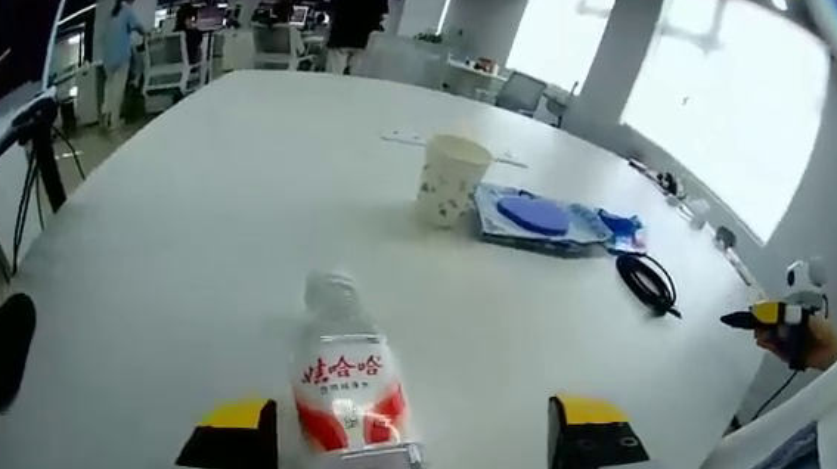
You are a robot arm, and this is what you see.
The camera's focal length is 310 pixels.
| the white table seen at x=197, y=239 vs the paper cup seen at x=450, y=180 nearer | The white table |
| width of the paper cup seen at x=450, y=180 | 5.2cm |
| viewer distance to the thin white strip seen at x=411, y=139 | 50.3cm |
